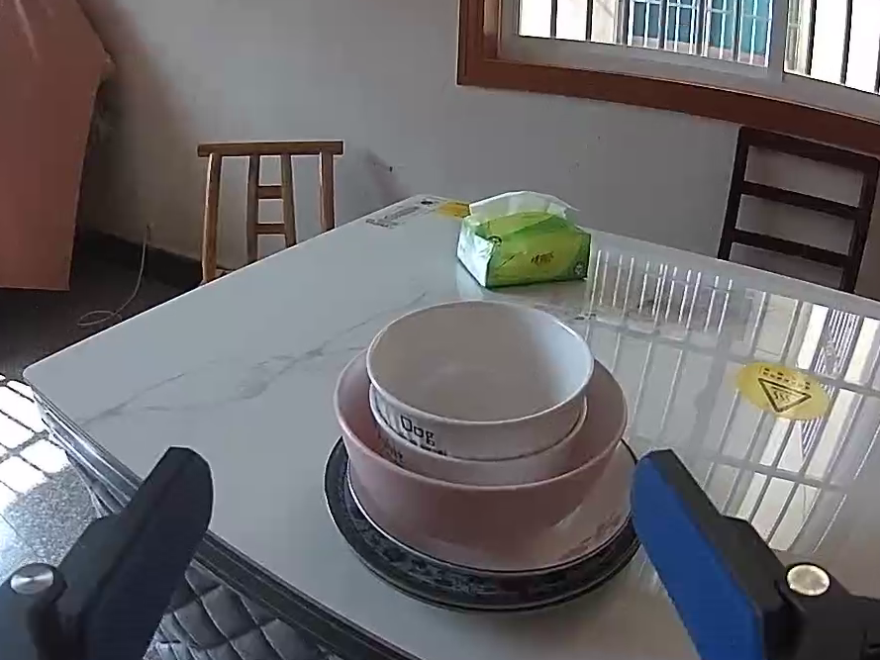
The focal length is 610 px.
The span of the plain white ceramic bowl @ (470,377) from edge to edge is 0.115 m.
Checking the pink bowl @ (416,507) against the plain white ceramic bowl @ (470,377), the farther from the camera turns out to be the plain white ceramic bowl.
